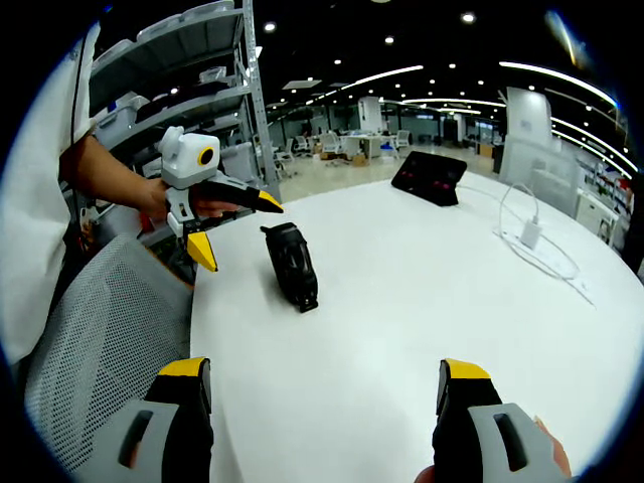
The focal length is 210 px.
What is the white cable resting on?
The white cable is resting on the white table.
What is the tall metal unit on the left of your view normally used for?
It is normally used for storing things on its shelves.
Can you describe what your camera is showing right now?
A white table holds a black object, a dark tablet-like device and a white charger with a cable, while a person holds another gripper with yellow tips on the left and a large open office stretches out behind.
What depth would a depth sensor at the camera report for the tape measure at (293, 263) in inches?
The depth of the tape measure at (293, 263) is 9.6 in.
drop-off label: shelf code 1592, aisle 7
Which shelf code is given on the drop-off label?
The shelf code is 1592.
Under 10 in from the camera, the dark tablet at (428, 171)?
No.
